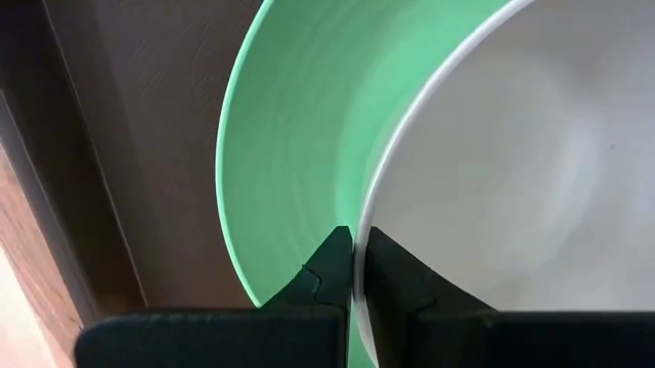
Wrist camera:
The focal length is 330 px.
gripper tip distance to the green plate at x=287, y=153 = 2.6 inches.
